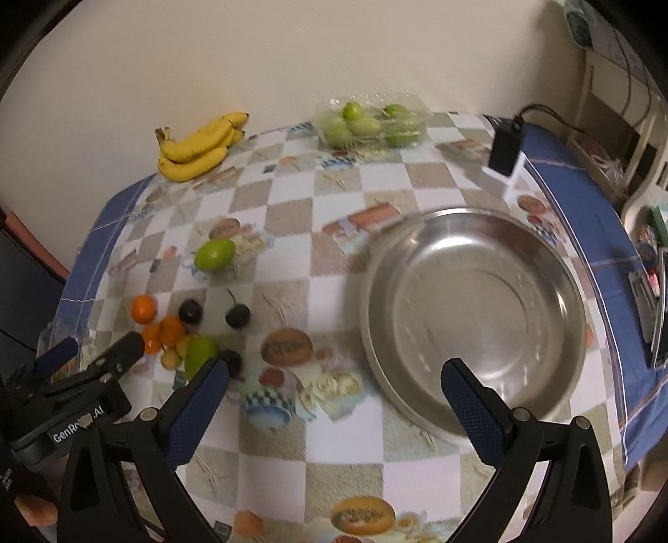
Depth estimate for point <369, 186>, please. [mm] 318
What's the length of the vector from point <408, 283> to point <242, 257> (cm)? 19.7
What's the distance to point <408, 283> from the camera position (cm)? 24.4
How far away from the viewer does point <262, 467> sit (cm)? 18.3
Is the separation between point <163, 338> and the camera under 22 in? Yes.
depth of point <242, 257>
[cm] 30.1
